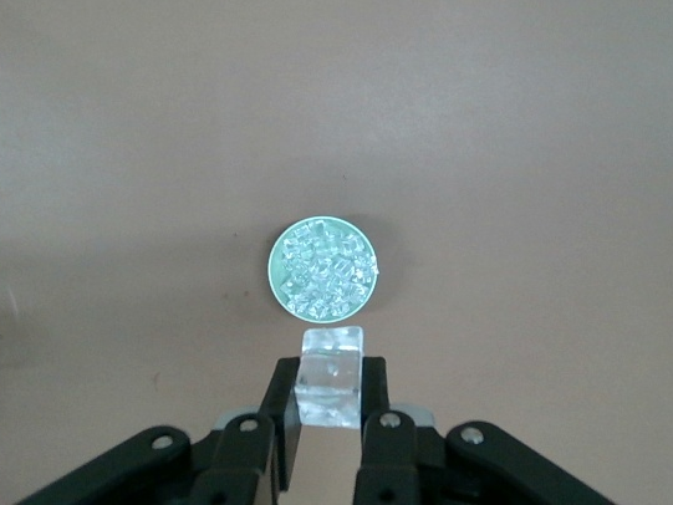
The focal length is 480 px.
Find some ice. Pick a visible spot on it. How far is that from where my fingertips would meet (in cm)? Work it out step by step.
Where the fingertips would meet: pixel (330, 383), depth ≈ 16.4 cm
Ice: pixel (330, 368), depth ≈ 14.7 cm
Forward = object depth − fingertip depth = 14.7 − 16.4 = -1.7 cm
Right of the fingertips ≈ 0.1 cm
Down from the fingertips ≈ -1.1 cm
Total distance = √(forward² + right² + down²) = √((-1.7)² + 0.1² + (-1.1)²) = 2.0 cm
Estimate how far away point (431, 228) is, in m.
0.645
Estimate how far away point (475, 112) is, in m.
0.632
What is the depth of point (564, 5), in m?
0.622
